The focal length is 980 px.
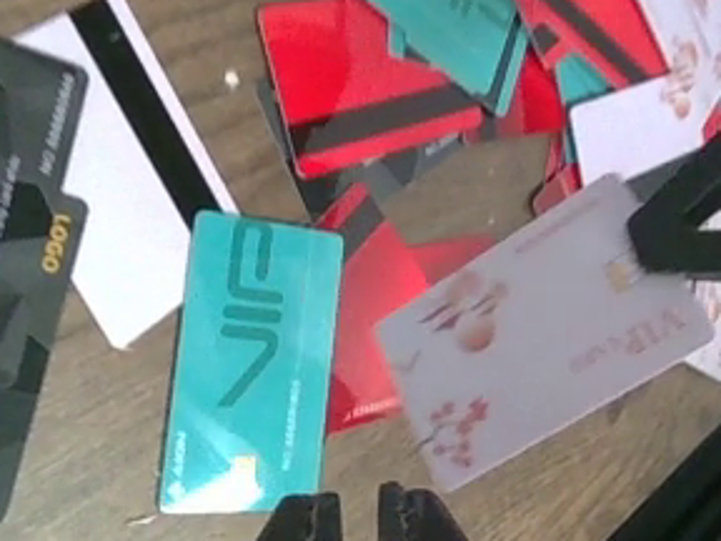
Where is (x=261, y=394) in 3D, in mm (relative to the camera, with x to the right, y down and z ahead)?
(-30, 37, 298)

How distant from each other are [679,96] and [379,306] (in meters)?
0.189

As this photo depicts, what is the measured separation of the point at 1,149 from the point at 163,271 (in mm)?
57

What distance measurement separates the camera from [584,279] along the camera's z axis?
26.1 cm

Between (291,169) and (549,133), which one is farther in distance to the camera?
(549,133)

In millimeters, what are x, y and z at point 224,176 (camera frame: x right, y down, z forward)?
(-41, -28, 291)

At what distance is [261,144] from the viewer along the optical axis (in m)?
0.299

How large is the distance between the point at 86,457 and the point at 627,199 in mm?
161

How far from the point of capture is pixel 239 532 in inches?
11.68

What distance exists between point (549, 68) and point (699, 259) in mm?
155

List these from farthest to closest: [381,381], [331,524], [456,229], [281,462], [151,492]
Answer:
[456,229] → [381,381] → [281,462] → [151,492] → [331,524]

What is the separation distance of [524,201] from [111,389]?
17.7cm

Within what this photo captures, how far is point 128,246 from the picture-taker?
0.891 feet

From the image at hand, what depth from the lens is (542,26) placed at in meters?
0.373

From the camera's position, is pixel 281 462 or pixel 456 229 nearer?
pixel 281 462

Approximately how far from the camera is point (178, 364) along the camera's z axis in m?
0.282

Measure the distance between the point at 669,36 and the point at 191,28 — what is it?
236mm

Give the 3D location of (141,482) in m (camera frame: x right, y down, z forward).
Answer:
(-0.061, 0.058, 0.276)

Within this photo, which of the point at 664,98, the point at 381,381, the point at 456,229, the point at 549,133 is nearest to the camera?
the point at 381,381

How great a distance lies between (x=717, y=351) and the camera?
45.4cm

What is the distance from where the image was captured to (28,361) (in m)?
0.255

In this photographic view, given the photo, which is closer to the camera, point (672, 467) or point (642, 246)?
point (642, 246)

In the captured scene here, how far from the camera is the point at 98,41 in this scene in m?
0.265
